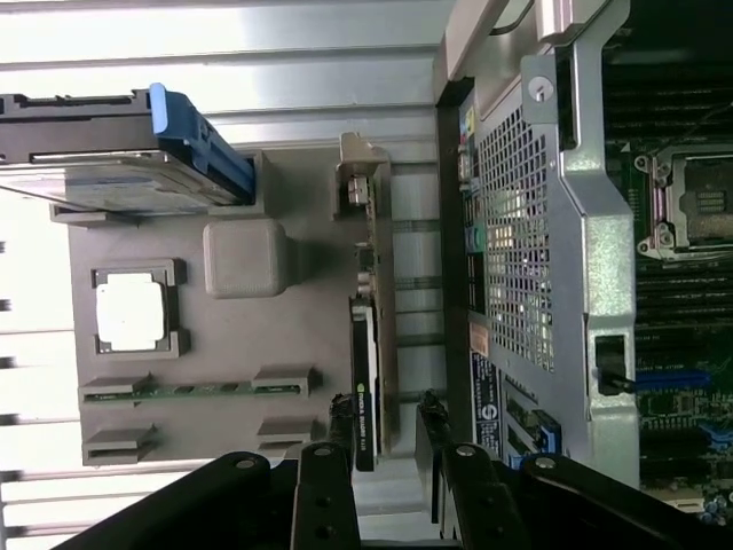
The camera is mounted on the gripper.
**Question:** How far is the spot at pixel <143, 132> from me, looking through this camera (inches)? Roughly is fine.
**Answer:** Somewhere near 6 inches.

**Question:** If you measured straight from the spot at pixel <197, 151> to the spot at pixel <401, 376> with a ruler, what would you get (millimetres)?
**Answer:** About 205 millimetres, straight-line.

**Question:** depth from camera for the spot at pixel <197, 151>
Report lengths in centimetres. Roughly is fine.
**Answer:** Approximately 18 centimetres.

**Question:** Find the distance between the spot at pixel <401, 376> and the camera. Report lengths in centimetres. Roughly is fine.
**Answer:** Maybe 32 centimetres.

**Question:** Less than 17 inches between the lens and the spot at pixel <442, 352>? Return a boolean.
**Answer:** True

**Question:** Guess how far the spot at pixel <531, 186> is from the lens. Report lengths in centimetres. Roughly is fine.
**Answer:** It's roughly 19 centimetres from the lens.

